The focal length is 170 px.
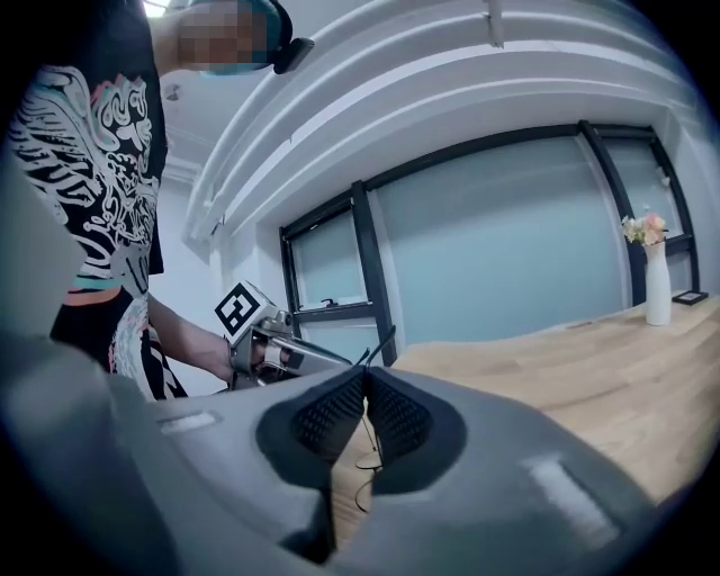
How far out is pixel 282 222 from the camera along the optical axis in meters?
1.570

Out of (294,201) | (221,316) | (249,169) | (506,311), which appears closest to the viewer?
(221,316)

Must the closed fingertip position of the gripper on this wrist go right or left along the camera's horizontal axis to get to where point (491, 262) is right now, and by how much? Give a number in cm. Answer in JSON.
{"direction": "right", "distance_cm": 76.5}

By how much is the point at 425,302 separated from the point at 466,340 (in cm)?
35.6

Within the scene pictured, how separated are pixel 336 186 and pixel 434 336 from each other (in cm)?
129.2

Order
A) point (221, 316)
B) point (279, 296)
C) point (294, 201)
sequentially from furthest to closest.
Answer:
1. point (279, 296)
2. point (294, 201)
3. point (221, 316)

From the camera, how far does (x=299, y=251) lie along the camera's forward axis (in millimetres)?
1652

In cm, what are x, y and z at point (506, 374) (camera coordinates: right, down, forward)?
(37.1, 22.1, 32.8)

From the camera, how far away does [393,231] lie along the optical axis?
115.2 cm

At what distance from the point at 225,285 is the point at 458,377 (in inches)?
91.85

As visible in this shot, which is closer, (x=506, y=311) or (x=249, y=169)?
(x=506, y=311)

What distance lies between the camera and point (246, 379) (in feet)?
0.569

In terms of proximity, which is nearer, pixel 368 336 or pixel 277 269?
pixel 368 336

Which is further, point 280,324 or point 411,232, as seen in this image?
point 411,232

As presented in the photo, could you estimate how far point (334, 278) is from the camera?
144.7 centimetres

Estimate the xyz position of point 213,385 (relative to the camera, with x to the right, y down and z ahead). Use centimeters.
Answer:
(-195.6, 129.6, 164.3)

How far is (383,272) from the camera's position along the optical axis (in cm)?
118.0

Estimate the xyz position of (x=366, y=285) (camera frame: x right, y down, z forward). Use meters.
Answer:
(0.036, -0.016, 1.188)

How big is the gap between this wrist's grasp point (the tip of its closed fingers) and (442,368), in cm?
48.3

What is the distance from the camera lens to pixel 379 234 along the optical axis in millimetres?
1201

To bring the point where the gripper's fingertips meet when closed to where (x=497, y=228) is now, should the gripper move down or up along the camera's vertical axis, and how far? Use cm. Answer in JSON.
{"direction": "up", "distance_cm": 39.7}

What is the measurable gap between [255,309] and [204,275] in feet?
8.183

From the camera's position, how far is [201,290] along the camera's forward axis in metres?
1.717

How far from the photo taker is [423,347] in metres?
0.686

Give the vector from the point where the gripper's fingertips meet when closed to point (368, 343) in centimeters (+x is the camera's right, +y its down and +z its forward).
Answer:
(6.4, 38.0, 116.5)

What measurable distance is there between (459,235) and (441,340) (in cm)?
67.0

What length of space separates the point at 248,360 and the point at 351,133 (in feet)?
4.326
